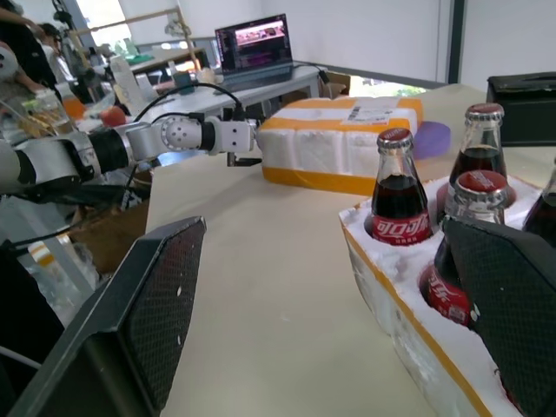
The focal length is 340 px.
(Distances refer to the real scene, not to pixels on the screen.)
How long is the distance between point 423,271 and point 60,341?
25.4cm

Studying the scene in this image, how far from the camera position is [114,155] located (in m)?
0.452

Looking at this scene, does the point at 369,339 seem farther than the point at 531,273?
Yes

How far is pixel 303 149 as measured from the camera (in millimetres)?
538

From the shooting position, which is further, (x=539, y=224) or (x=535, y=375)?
(x=539, y=224)

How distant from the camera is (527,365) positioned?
6.7 cm

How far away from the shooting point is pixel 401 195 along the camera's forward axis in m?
0.279

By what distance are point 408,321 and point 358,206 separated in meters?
0.126

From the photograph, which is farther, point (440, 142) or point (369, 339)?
point (440, 142)

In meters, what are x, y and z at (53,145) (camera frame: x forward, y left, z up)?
(0.406, 0.266, 0.074)

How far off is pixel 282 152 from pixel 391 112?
0.182 m

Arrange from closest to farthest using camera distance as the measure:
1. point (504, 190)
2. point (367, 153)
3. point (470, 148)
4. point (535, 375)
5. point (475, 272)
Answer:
point (535, 375) < point (475, 272) < point (504, 190) < point (470, 148) < point (367, 153)

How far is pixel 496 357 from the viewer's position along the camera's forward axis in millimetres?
77

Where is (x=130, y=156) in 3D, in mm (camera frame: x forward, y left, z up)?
(468, 199, 69)

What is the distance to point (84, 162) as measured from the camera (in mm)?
429

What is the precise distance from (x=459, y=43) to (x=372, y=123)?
741 millimetres

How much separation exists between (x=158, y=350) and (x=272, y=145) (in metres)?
0.517

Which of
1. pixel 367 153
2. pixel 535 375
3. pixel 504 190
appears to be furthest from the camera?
pixel 367 153

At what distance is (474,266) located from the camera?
0.087 metres

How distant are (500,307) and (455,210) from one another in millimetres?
154

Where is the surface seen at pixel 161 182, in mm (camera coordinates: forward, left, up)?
(733, 245, 52)

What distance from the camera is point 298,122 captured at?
0.572 metres

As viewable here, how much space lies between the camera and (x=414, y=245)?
0.926 ft
